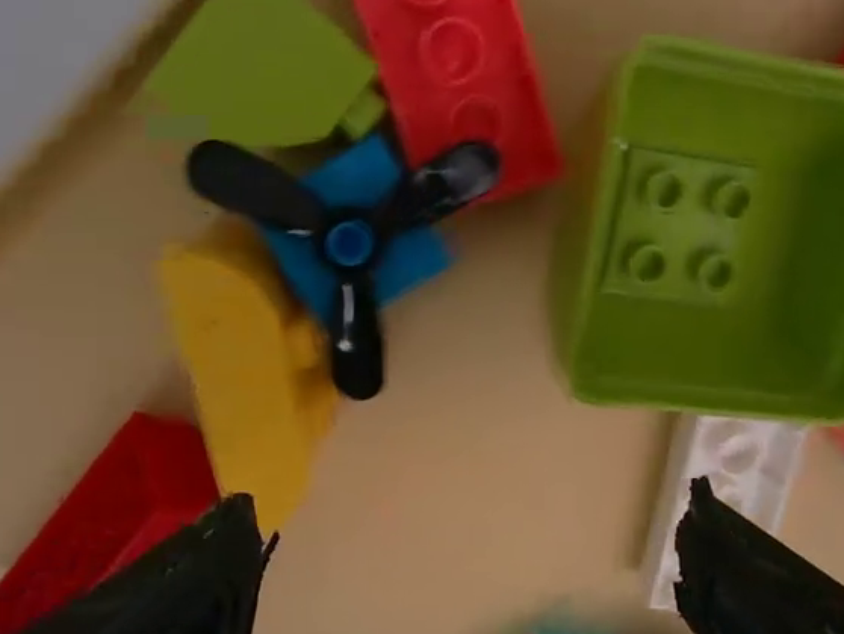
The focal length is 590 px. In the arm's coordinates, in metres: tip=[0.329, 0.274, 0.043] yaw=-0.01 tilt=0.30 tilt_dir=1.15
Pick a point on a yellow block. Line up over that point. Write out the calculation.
Yellow block: at (250, 347)
Going straight down, the gripper lands at: (435, 397)
Error right in the picture ≈ -0.039 m
Error up in the picture ≈ 0.024 m
Picture right, in the arm's axes = (cos(yaw), sin(yaw)) = (cos(-0.01), sin(-0.01)) = (1.000, -0.010)
Picture up, in the arm's axes = (-sin(yaw), cos(yaw)) = (0.010, 1.000)
Move = error right · picture right + error up · picture up = -0.039 · (1.000, -0.010) + 0.024 · (0.010, 1.000) = (-0.039, 0.024) m
Target = tip + move = (0.329, 0.274) + (-0.039, 0.024) = (0.290, 0.298) m
Distance to move = √((-0.039)² + 0.024²) = 0.046 m
Lined up before moving (within 0.02 m)? 0.046 ≥ 0.02, so no
